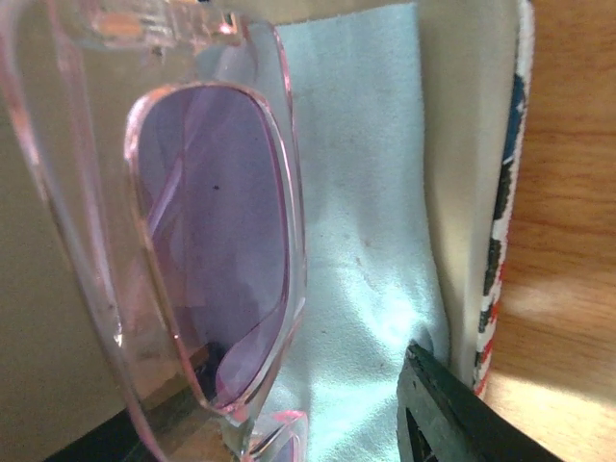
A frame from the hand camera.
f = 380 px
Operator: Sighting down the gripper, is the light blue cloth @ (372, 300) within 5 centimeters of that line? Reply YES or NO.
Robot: YES
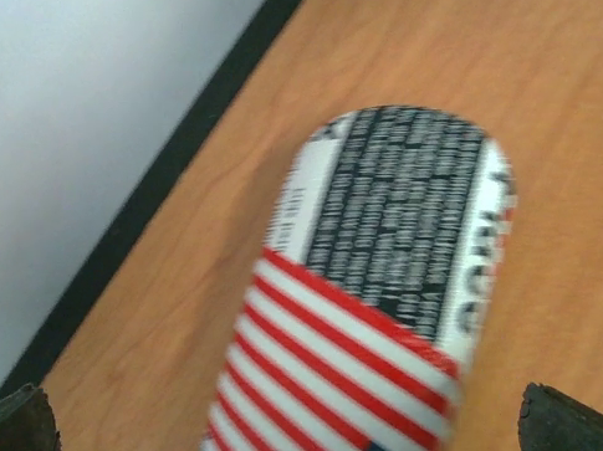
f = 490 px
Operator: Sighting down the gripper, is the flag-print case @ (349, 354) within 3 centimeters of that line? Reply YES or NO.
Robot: YES
